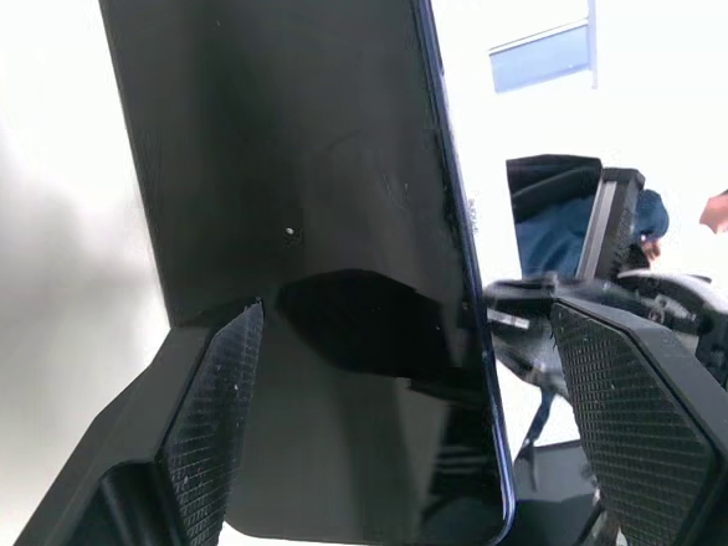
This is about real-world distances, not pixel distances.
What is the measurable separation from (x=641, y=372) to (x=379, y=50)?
2.93 inches

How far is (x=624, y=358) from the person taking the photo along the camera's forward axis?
0.074m

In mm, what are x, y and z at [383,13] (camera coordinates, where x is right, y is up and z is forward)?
(4, 51, 95)

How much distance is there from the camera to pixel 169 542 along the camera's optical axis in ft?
0.205

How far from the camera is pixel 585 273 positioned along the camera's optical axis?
0.568 feet

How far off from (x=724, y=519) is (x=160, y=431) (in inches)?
2.71

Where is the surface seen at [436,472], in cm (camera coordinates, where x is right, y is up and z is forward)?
(1.7, -4.6, 11.2)

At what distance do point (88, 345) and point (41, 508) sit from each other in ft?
0.214

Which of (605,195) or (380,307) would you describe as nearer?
(380,307)

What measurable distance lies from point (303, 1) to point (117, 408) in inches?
3.33

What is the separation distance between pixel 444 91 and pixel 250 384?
0.069 metres

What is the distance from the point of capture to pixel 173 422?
0.201 ft

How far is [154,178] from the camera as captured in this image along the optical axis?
0.116m

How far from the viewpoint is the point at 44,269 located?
0.350 ft

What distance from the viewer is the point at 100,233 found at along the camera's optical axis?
11.9cm

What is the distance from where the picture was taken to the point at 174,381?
0.067m

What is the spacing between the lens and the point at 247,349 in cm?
9.1

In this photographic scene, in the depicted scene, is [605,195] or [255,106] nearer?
[255,106]

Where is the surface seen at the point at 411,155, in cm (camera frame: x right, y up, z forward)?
(1.0, 2.4, 9.9)

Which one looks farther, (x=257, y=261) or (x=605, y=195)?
(x=605, y=195)

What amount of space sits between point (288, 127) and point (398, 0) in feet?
0.109
